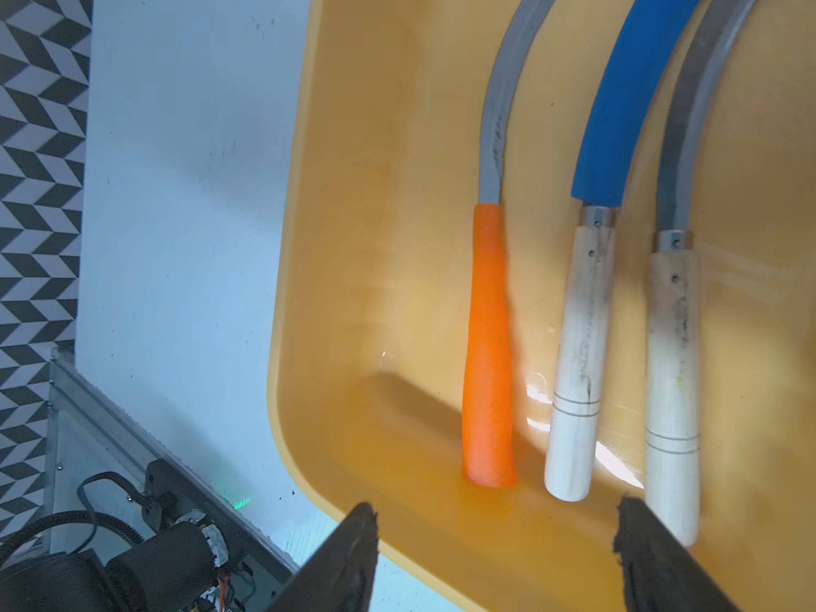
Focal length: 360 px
In Hebrew reading order, which of the wood-handled sickle located at [672, 352] or the grey-bladed sickle located at [536, 2] would be read last? The grey-bladed sickle
Using screen coordinates where y increases downward, is the dy needed to move a cursor from the orange-handled sickle located at [490, 468] to the grey-bladed sickle located at [536, 2] negative or positive? Negative
To approach the wood-handled sickle located at [672, 352], should a gripper at the image's centre head right or left in the picture? Right
